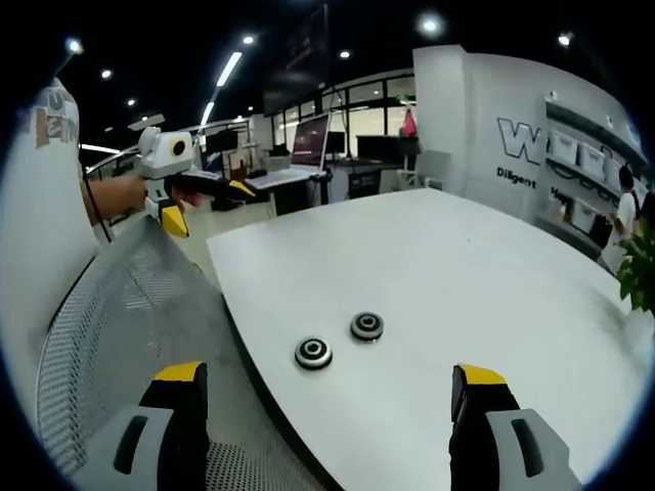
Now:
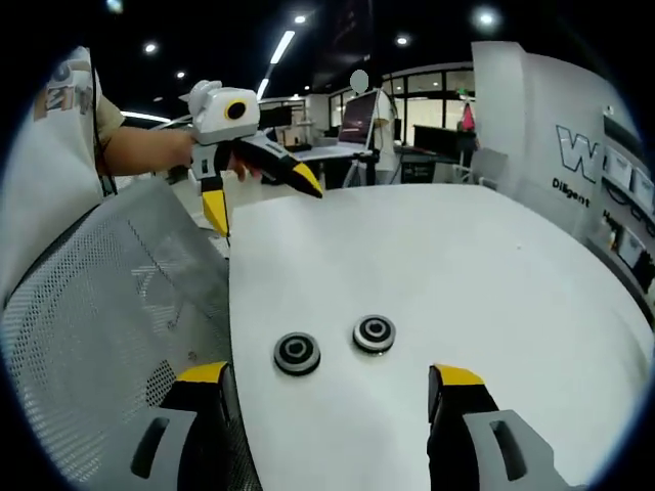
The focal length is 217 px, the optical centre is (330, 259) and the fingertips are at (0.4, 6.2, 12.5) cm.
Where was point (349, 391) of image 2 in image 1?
[361, 371]
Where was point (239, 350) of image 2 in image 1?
[260, 357]
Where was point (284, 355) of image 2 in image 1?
[305, 355]
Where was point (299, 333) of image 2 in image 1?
[312, 336]
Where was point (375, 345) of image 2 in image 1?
[369, 334]
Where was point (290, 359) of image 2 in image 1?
[310, 357]
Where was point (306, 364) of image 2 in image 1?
[324, 358]
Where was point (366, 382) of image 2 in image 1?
[371, 365]
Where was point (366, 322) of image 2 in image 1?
[360, 318]
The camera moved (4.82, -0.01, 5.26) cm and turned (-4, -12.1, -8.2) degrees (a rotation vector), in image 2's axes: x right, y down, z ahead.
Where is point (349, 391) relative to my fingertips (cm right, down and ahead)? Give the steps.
In image 1: (361, 371)
Lens distortion: large, but it has little effect on this depth
Without the rotation = (361, 371) rotated by (4, 12.1, 8.2) degrees = (392, 364)
Parallax in x = 392 - 349 = 43 px
Pixels from centre = 392 - 330 = 62 px
Depth = (focal length × move right - pixels from centre × move ahead) / parallax = (217 × 4.82 - 62 × 5.26) / 43 = (1045.94 - 326.12) / 43 = 719.82 / 43 = 16.7 cm
Right of the camera ≈ 1.7 cm
Down from the camera ≈ 11.7 cm
From the fingertips = (right, down, depth) - fingertips = (1.7, 11.7, 16.7) - (0.4, 6.2, 12.5) = (1.3, 5.5, 4.2) cm
Would the fingertips close on that exact spot? no
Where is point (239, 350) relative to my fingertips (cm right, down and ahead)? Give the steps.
In image 1: (260, 357)
Lens distortion: large, but it has little effect on this depth
Without the rotation = (260, 357) rotated by (4, 12.1, 8.2) degrees = (298, 328)
Parallax in x = 298 - 239 = 59 px
Pixels from centre = 298 - 330 = -32 px
Depth = (focal length × move right - pixels from centre × move ahead) / parallax = (217 × 4.82 - (-32) × 5.26) / 59 = (1045.94 - (-168.32)) / 59 = 1214.26 / 59 = 20.6 cm
Right of the camera ≈ -9.9 cm
Down from the camera ≈ 9.9 cm
From the fingertips = (right, down, depth) - fingertips = (-9.9, 9.9, 20.6) - (0.4, 6.2, 12.5) = (-10.3, 3.7, 8.1) cm
Would the fingertips close on that exact spot? no
